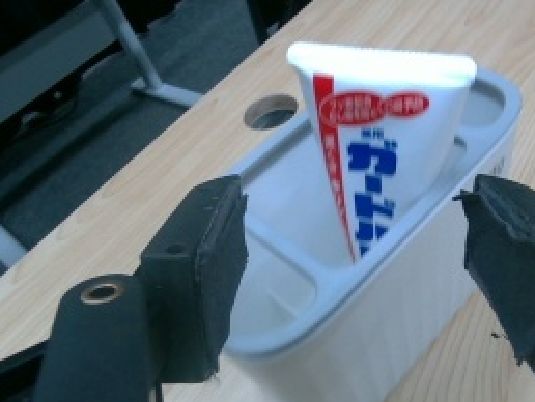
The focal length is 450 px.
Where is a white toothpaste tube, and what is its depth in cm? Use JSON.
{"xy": [384, 96], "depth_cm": 13.6}
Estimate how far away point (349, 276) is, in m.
0.142
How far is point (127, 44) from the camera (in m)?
1.593
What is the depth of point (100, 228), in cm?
34.7
